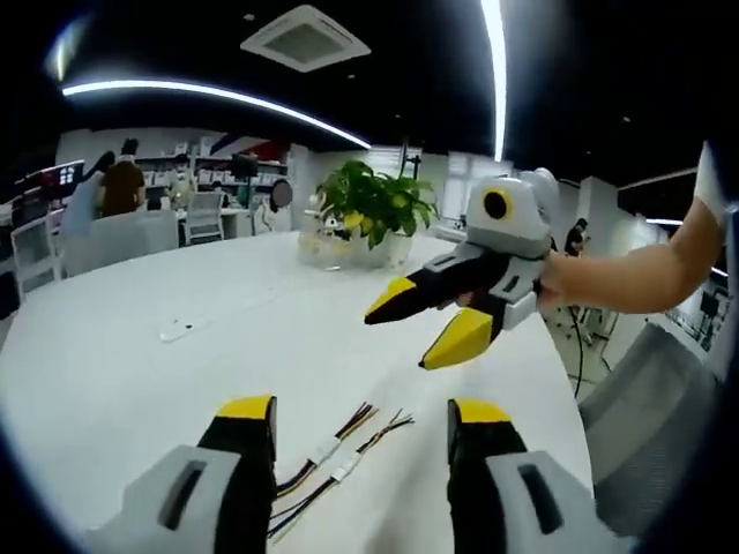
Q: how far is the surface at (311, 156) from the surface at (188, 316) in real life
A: 24.1 ft
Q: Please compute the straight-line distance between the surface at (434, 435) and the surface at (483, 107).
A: 13.5 ft
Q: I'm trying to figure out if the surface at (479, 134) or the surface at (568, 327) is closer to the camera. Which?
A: The surface at (568, 327)
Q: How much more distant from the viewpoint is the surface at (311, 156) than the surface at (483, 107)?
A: 12.3 ft
